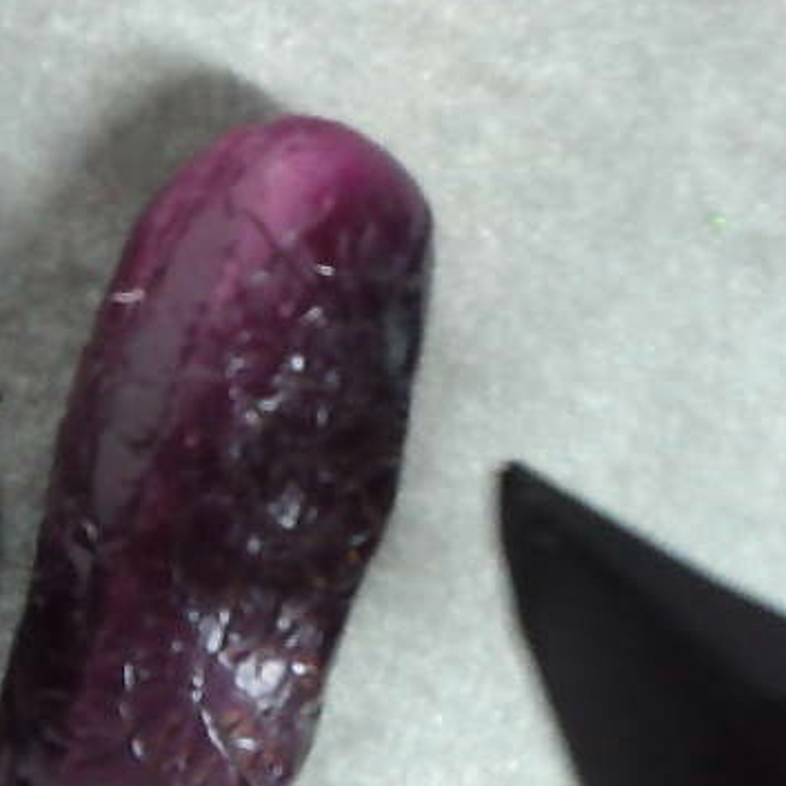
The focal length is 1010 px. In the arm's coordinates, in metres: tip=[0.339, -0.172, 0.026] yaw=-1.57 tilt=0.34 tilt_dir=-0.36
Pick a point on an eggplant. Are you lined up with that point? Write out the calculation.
Eggplant: pixel (229, 469)
Spot straight below the gripper: (245, 498)
Gap right in the image ≈ -0.004 m
Gap up in the image ≈ 0.009 m
Image right, in the arm's axes = (cos(yaw), sin(yaw)) = (cos(-1.57), sin(-1.57)) = (0.001, -1.000)
Image up, in the arm's axes = (-sin(yaw), cos(yaw)) = (1.000, 0.001)
Move = gap right × image right + gap up × image up = -0.004 × (0.001, -1.000) + 0.009 × (1.000, 0.001) = (0.009, 0.004) m
New position = tip + move = (0.339, -0.172) + (0.009, 0.004) = (0.348, -0.168) m
Distance to move = √(0.009² + 0.004²) = 0.010 m
Lined up (within 0.02 m)? 0.010 < 0.02, so yes
